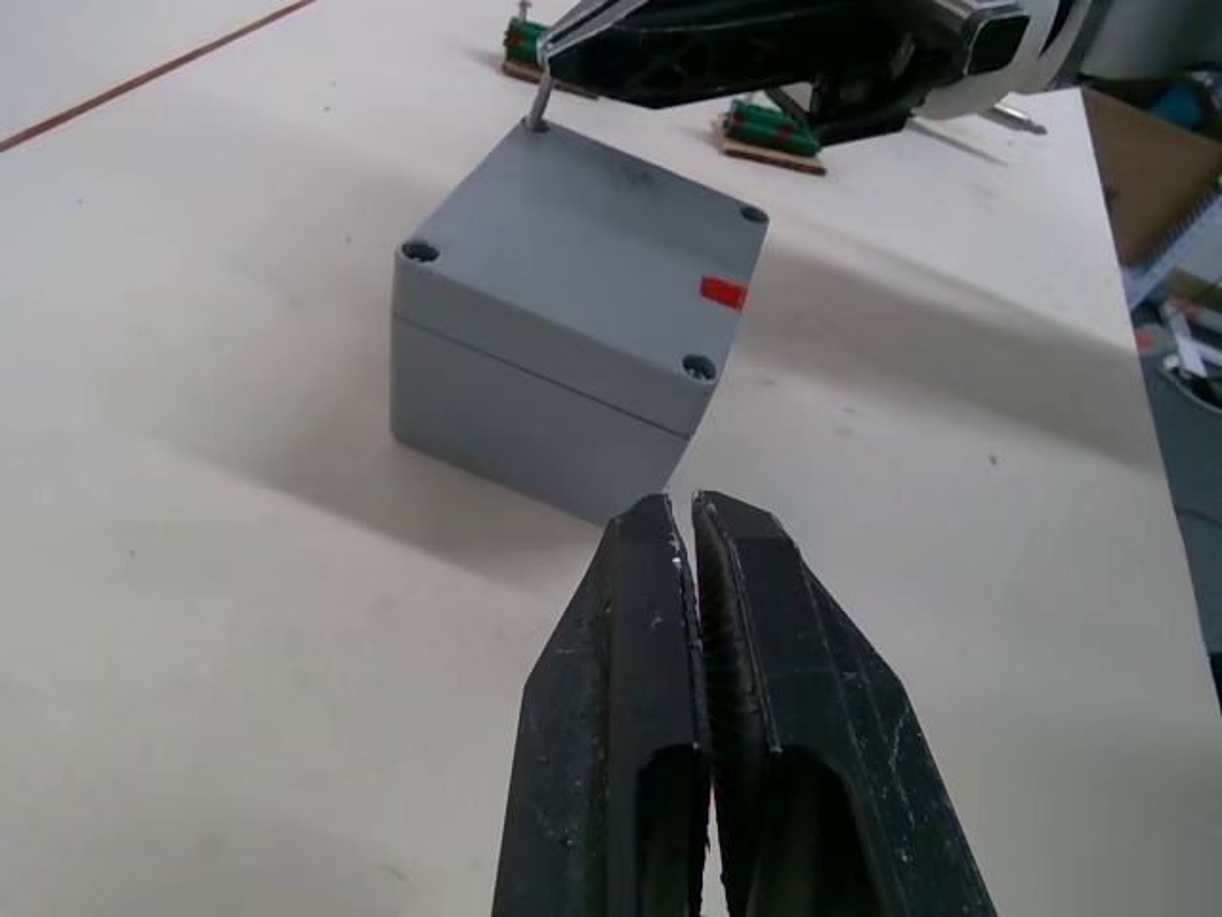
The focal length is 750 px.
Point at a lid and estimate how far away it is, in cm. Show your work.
Position in the image: (573, 237)
Edges: (443, 206), (735, 329)
Size in the image = sqrt((735 - 443)^2 + (329 - 206)^2) = 317 px
Real size ≈ 6.9 cm
Distance = focal length * real size / size in the image = 750 * 6.9 / 317 = 16.3 cm
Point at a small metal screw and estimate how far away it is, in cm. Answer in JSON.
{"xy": [543, 102], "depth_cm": 19.2}
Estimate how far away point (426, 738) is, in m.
0.146
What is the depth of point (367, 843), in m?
0.132
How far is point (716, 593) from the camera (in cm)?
7.9
